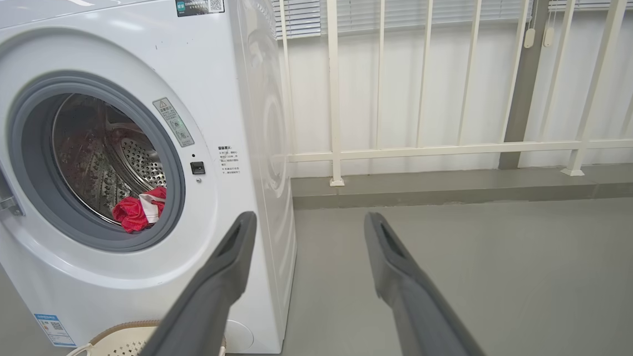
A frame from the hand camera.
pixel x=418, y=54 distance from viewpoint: 1.38 m
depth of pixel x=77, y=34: 0.40 m
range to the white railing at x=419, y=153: 1.45 m
